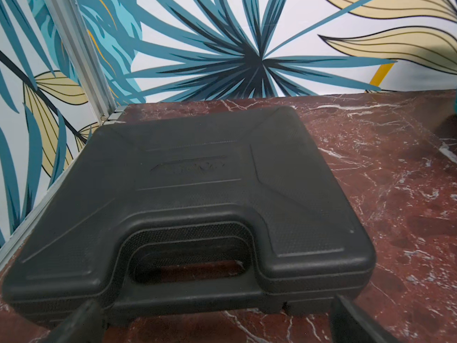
the flat black hard-shell case at (190, 190) est. width (centimeters)	22.4
the flat black hard-shell case at (190, 190) depth value (centimeters)	18.1
